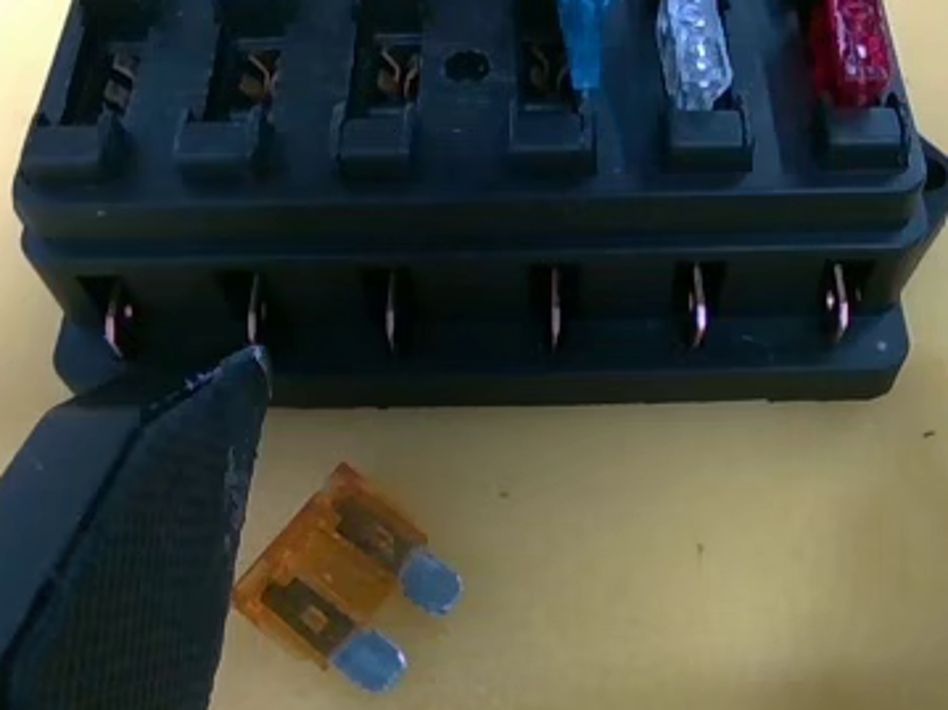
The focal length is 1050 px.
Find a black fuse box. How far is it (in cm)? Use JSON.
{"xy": [471, 196], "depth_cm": 10.0}
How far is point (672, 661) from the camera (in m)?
0.102
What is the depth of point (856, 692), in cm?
9.9
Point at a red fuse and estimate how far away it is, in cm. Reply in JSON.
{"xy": [851, 25], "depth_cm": 10.2}
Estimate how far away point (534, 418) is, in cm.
11.7
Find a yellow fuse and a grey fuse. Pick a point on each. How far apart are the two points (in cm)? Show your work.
Yellow fuse: pixel (339, 592), depth ≈ 10.5 cm
Grey fuse: pixel (693, 19), depth ≈ 10.2 cm
Difference across the image ≈ 6.7 cm
Depth difference = 10.5 − 10.2 = 0.3 cm
Total distance = √(difference across the image² + depth difference²) = √(6.7² + 0.3²) = 6.7 cm
